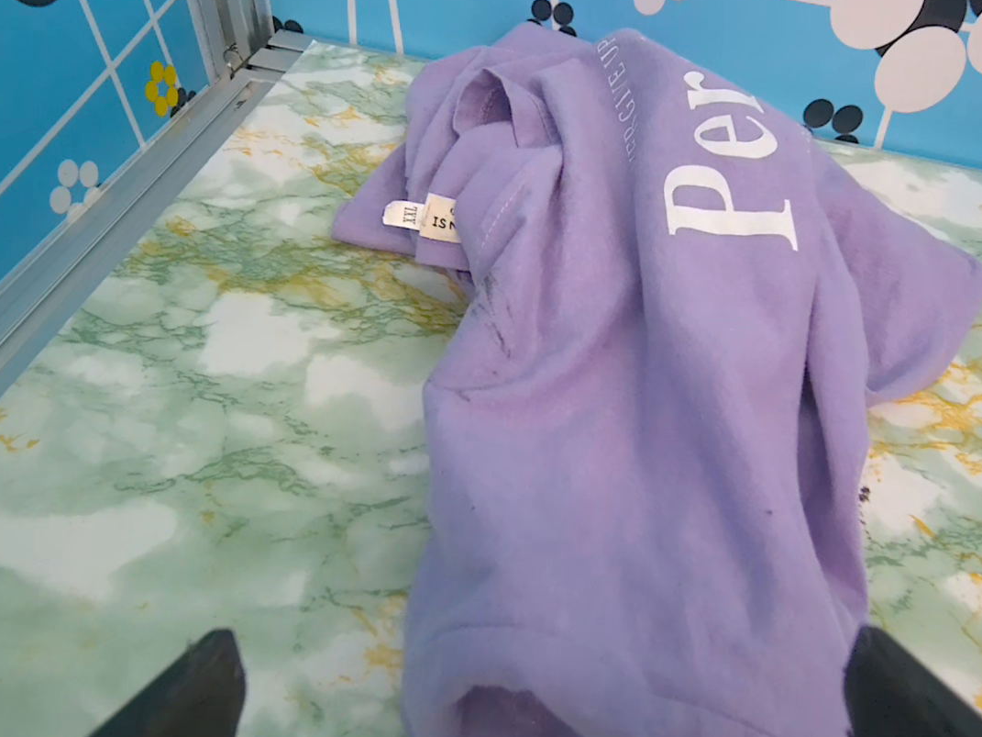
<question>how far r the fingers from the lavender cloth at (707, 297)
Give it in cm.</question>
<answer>13 cm.</answer>
